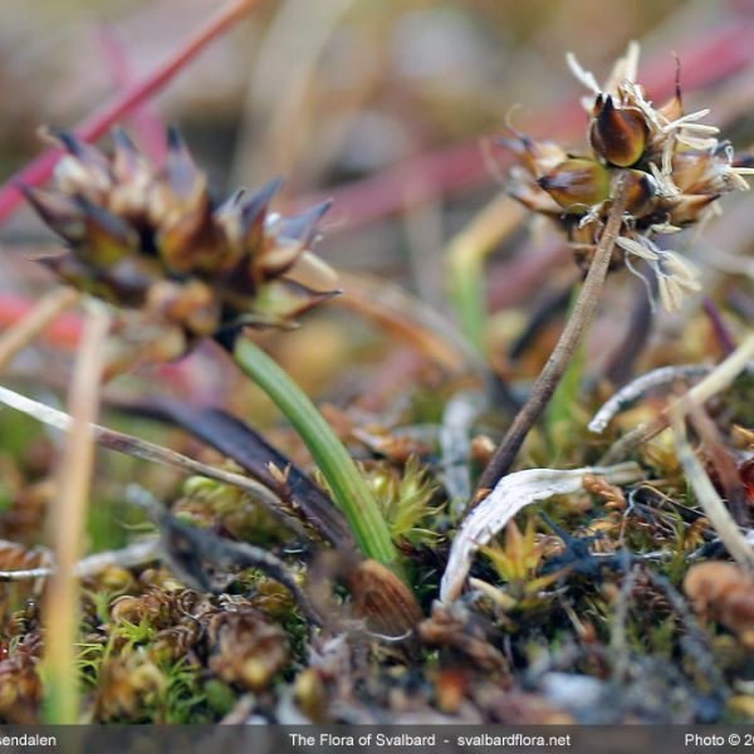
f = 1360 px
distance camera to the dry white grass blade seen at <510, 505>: 2.5 inches
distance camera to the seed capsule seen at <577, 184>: 2.5 inches
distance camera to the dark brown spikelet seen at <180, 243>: 2.2 inches
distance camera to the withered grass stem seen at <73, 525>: 2.2 inches
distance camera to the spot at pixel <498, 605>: 2.4 inches
